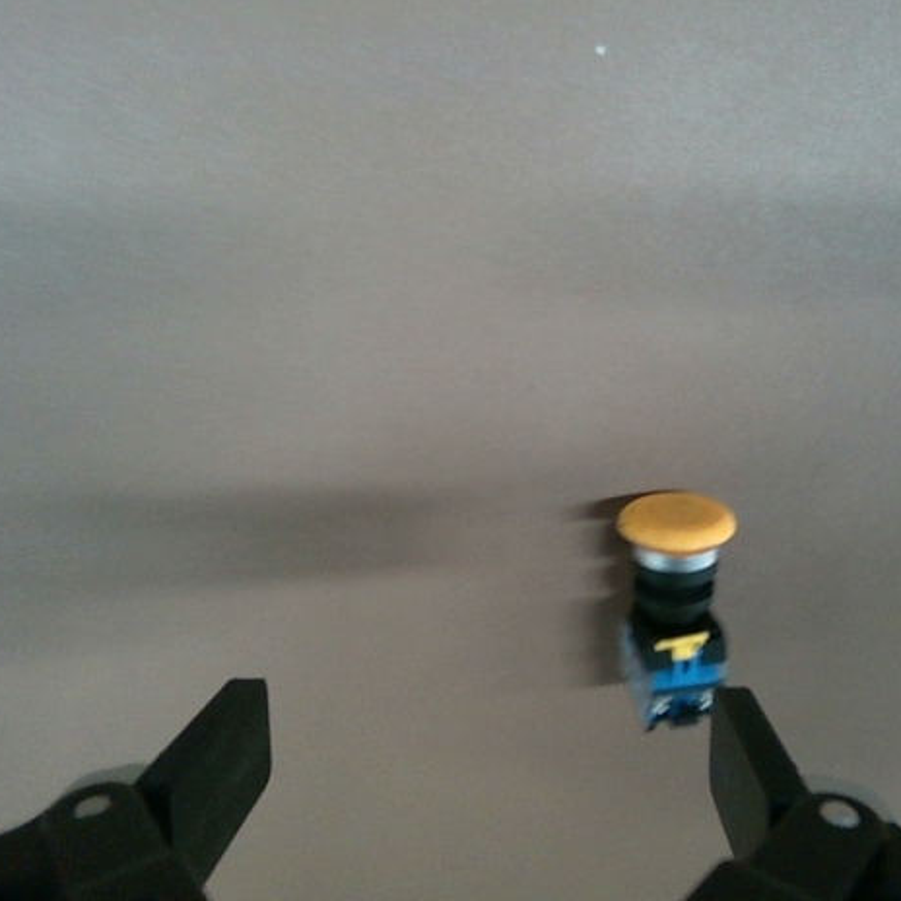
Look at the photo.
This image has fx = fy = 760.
my fingertips and the button seen at (672, 612): how far apart? No need to be exact. Don't use digits. eleven centimetres
